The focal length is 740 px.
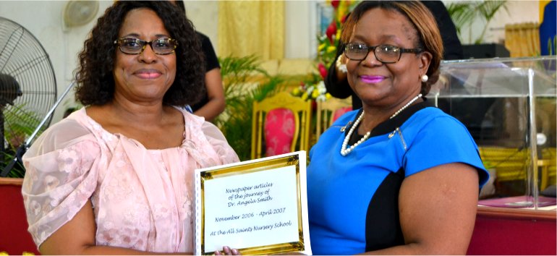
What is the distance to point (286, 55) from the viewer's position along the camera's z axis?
28.5ft

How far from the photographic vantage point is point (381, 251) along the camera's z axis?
5.89 ft

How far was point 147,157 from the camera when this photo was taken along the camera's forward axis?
2.15 meters

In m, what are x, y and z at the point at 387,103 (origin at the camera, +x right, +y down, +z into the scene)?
(0.30, -0.07, 2.01)

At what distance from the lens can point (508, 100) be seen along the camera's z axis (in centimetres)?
343

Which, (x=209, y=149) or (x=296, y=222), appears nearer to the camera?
(x=296, y=222)

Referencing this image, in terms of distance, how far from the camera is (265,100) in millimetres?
6973

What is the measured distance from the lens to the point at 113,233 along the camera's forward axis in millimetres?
2029

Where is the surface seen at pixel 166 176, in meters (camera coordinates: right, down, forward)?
(-0.32, 0.14, 2.14)

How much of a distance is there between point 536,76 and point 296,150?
3.89 meters

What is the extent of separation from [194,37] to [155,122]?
0.31 m

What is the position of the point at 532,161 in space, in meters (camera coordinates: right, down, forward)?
(1.12, 0.15, 3.28)

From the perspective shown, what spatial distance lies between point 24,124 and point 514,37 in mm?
5423

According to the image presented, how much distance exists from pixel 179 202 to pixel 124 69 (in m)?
0.43

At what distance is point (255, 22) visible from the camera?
868cm

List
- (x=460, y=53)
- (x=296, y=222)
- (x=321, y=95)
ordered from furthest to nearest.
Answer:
(x=321, y=95) → (x=460, y=53) → (x=296, y=222)

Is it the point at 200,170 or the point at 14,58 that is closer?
the point at 200,170

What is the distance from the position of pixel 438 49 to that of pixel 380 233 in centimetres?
52

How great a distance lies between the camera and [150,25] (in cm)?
224

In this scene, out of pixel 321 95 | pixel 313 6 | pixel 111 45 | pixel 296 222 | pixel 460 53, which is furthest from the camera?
pixel 313 6

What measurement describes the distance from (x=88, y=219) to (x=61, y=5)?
23.0 ft

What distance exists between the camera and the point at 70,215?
199 cm

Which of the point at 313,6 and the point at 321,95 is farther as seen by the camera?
the point at 313,6
